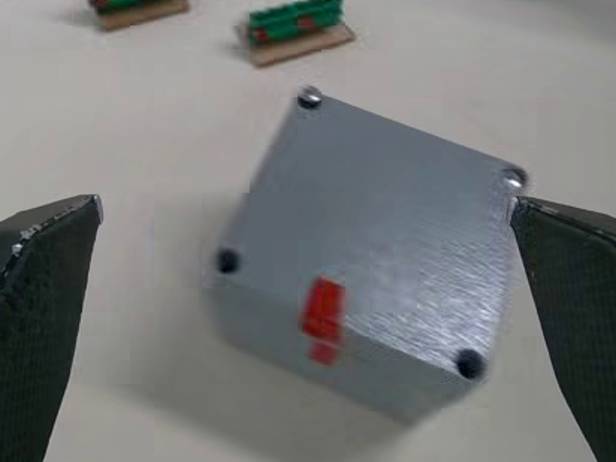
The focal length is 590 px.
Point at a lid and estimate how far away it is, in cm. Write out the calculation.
Pixel: (377, 231)
Endpoints: (236, 209), (503, 311)
Size in pixels = sqrt((503 - 236)**2 + (311 - 209)**2) = 286 px
Actual size ~ 6.7 cm
Distance from the camera = focal length * actual size / size in pixels = 590 * 6.7 / 286 = 13.8 cm
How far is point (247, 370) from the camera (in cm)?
16.5
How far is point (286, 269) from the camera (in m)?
0.137
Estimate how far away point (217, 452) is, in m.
0.152
